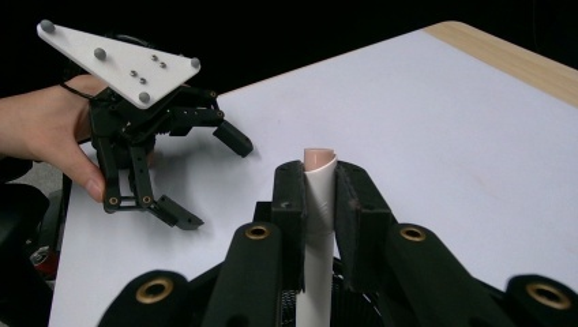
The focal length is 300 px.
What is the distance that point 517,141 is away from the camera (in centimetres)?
27.1

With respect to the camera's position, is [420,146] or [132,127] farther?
[420,146]

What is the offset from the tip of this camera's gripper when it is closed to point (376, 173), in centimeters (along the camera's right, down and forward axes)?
(7.2, 0.3, 15.7)

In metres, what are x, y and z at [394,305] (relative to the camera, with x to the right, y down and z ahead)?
(0.024, 0.033, 0.067)

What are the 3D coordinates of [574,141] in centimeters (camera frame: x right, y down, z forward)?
(25.5, -2.0, 26.3)

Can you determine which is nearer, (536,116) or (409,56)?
(536,116)

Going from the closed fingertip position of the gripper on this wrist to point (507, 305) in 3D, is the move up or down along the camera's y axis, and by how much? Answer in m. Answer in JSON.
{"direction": "down", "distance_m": 0.020}

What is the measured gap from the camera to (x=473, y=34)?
1.352 ft

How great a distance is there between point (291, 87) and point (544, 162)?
0.884ft

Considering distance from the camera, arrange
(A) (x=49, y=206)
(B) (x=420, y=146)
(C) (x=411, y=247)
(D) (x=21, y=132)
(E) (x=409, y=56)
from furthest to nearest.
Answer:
(E) (x=409, y=56), (A) (x=49, y=206), (B) (x=420, y=146), (D) (x=21, y=132), (C) (x=411, y=247)

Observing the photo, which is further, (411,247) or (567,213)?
(567,213)

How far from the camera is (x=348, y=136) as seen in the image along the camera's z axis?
306 mm

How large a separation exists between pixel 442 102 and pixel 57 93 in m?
0.364

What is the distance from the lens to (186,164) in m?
0.317

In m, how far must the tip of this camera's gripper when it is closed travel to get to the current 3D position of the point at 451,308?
0.069

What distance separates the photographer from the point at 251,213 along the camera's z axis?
0.261 m

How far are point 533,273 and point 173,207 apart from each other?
26.7 centimetres

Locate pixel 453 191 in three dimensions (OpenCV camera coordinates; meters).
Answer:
(0.138, 0.024, 0.246)

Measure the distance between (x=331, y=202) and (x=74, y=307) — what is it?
24.1cm

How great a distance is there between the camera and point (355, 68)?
38.9 centimetres

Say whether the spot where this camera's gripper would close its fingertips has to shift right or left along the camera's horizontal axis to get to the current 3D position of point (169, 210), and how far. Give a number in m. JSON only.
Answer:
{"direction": "left", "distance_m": 0.104}

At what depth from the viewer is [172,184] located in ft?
0.984

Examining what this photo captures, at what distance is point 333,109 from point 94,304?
0.286 m

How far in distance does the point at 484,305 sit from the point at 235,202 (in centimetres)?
23.9

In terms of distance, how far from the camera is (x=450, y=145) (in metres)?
0.279

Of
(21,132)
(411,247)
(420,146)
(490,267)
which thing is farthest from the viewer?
(420,146)

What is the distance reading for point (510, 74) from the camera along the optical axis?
33.7cm
